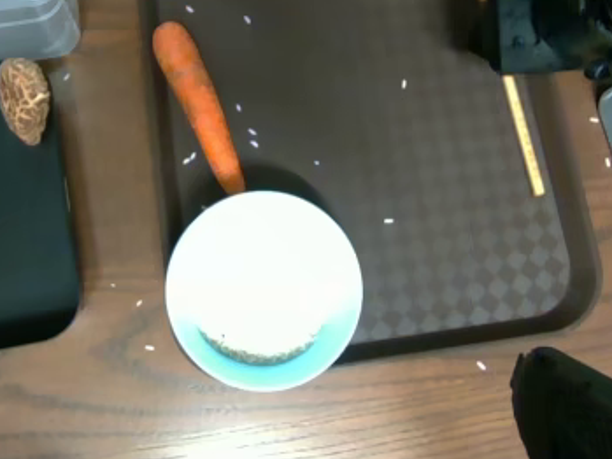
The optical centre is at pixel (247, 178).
Estimate where the carrot is relative to the camera in 3D, returning x, y, z in cm with axes x right, y down, z forward.
[-5.0, -9.1, 39.9]

